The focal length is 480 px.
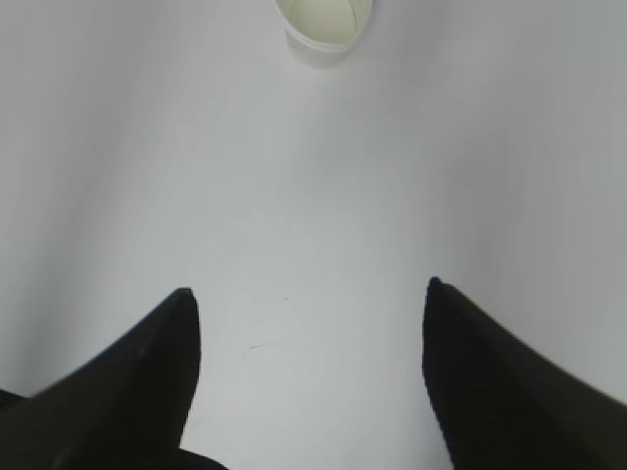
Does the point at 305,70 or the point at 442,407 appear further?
the point at 305,70

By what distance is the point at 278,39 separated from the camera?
392 millimetres

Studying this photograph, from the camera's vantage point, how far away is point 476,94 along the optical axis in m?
0.387

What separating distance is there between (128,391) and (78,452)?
0.67 inches

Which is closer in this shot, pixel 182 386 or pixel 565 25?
pixel 182 386

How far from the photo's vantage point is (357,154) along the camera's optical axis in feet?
1.277

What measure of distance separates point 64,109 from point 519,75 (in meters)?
0.369

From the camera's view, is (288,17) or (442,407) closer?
(442,407)

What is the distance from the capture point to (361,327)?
386 millimetres

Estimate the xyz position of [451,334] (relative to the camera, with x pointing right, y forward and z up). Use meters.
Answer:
(0.028, 0.101, -0.025)

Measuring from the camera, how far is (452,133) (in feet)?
1.270

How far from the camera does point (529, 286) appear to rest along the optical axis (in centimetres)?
38.3

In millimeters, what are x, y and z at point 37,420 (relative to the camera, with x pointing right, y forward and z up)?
(-39, 67, -28)

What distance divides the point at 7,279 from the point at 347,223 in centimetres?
28.1

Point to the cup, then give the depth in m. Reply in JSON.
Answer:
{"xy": [323, 23], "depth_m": 0.391}

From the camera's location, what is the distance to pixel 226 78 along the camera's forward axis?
1.289 ft

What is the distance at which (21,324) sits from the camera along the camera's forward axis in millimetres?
395

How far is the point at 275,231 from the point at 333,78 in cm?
13.3
